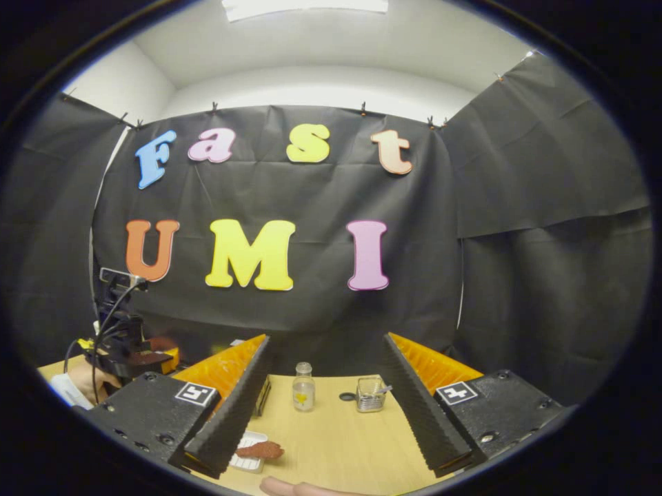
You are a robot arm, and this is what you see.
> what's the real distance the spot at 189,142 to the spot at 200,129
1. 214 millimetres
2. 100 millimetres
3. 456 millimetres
2. 100 millimetres
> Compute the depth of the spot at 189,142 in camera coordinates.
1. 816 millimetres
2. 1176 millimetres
1. 816 millimetres
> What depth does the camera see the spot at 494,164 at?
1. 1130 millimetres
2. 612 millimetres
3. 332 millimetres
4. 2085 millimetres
2. 612 millimetres
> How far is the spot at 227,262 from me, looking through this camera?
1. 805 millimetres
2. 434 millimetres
1. 805 millimetres
